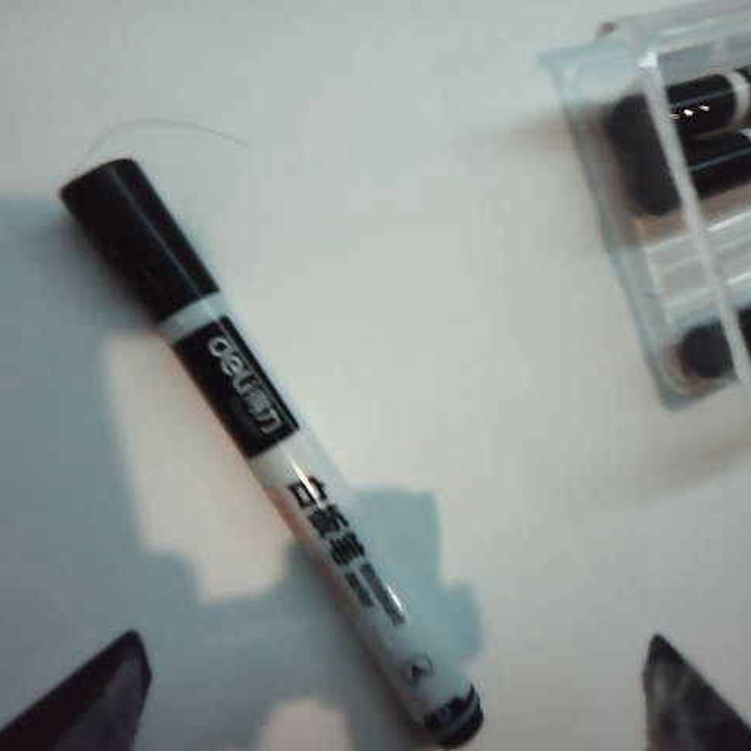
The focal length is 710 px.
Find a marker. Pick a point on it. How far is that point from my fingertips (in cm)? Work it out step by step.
Where the fingertips would meet: pixel (391, 662), depth ≈ 9.5 cm
Marker: pixel (111, 199), depth ≈ 13.9 cm
Ahead = object depth - fingertip depth = 13.9 - 9.5 = 4.4 cm
Right of the fingertips ≈ -5.9 cm
Down from the fingertips ≈ -7.3 cm
Distance = √(ahead² + right² + down²) = √(4.4² + (-5.9)² + (-7.3)²) = 10.4 cm
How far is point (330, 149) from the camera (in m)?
0.169
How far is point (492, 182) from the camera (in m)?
0.184
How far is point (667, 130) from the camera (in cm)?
17.1
